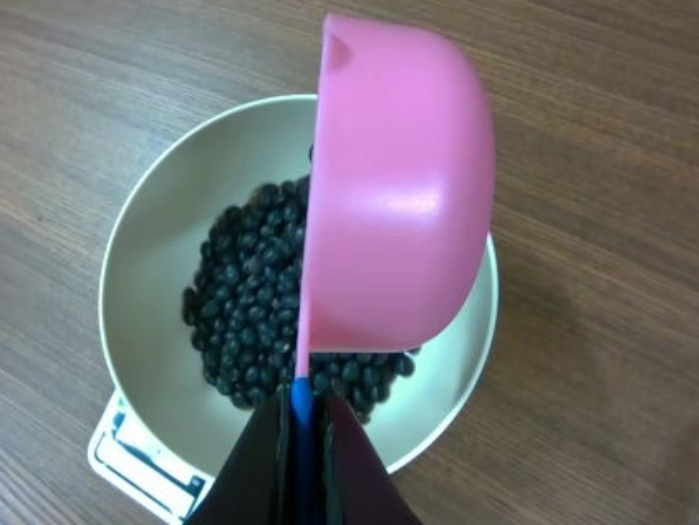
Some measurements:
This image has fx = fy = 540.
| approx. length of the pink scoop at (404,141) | 61 millimetres |
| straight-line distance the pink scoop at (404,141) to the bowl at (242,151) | 182 millimetres |
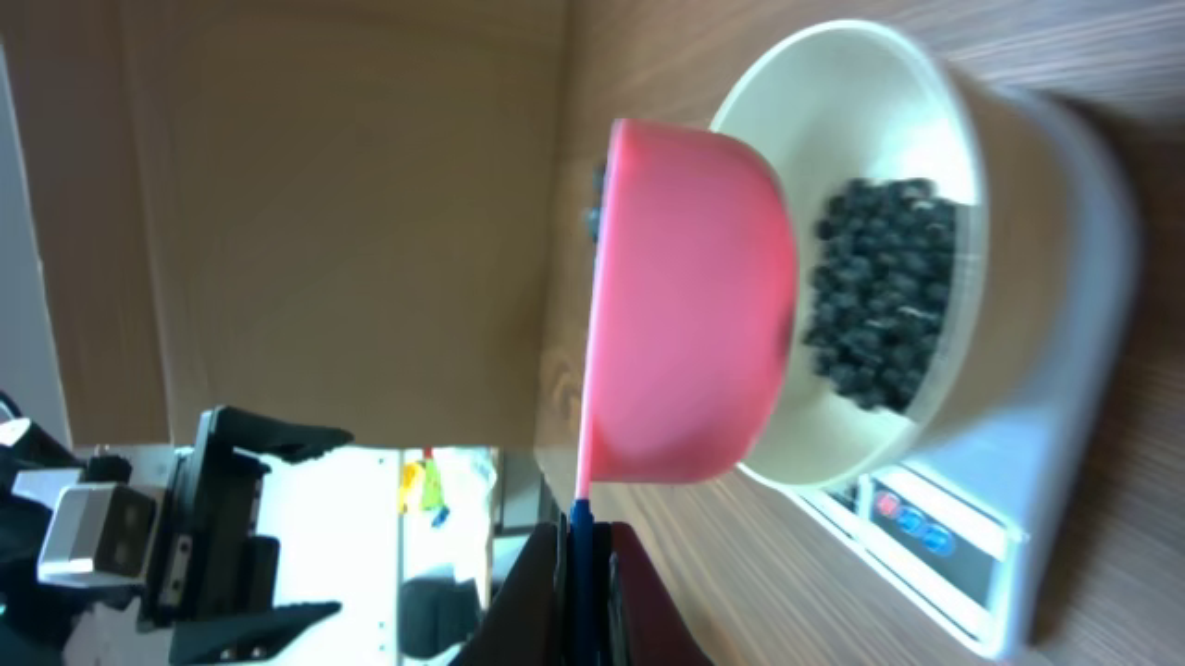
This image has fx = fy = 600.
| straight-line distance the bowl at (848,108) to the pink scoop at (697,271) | 194 millimetres |
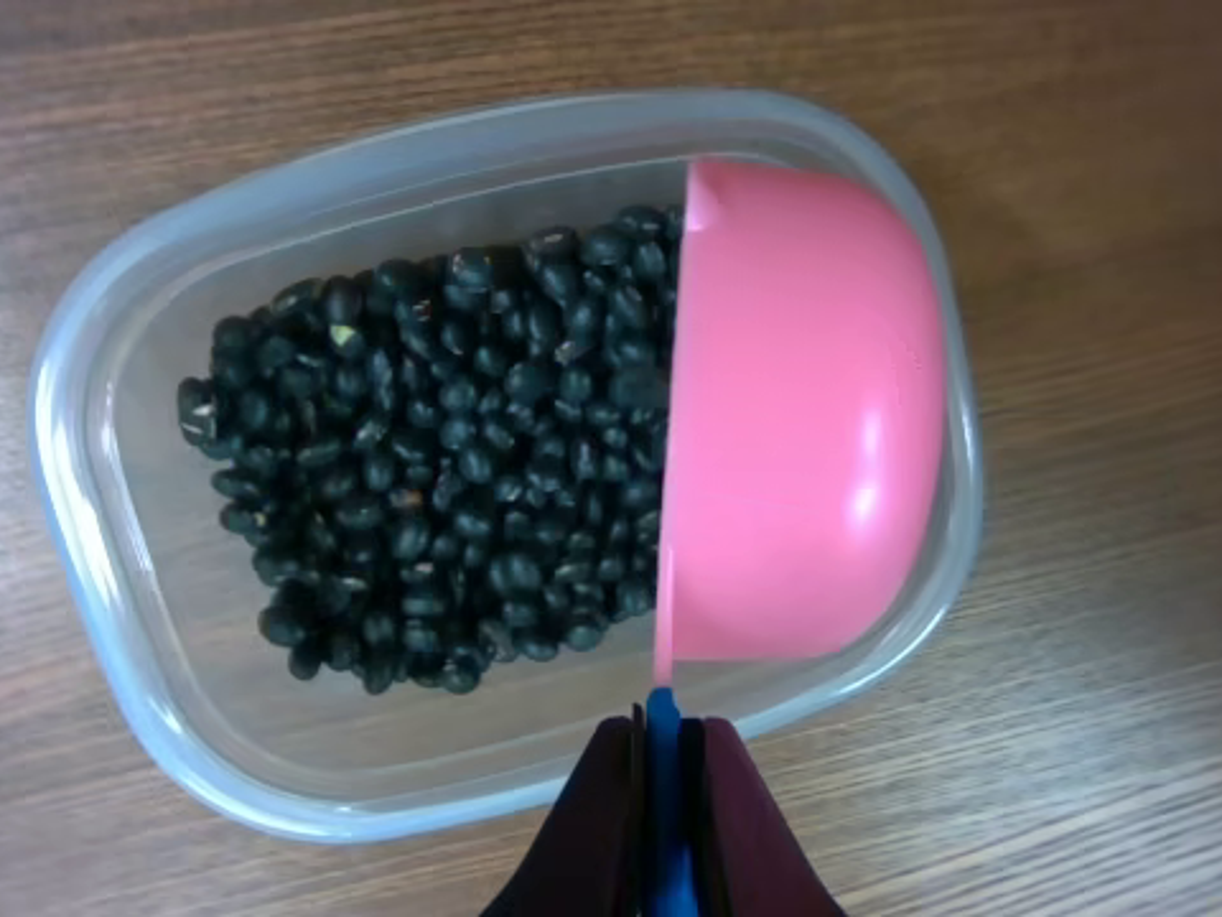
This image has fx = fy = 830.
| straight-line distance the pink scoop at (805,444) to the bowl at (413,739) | 169 millimetres |
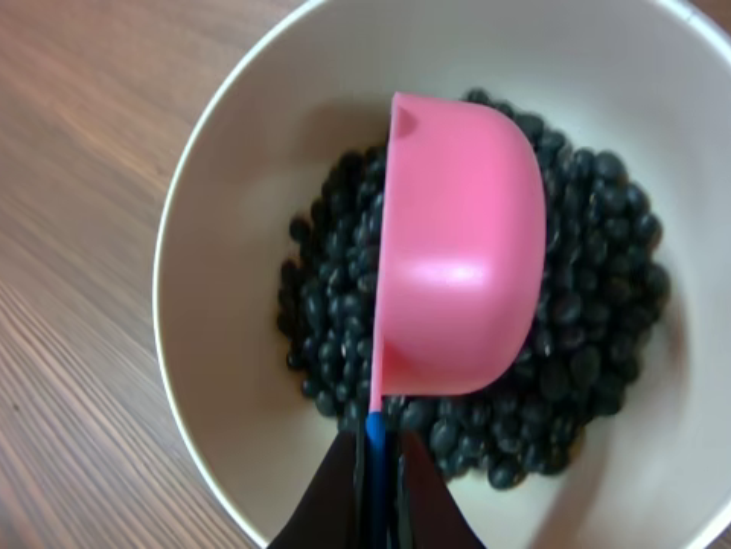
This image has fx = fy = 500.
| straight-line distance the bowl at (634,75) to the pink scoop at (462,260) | 77 millimetres |
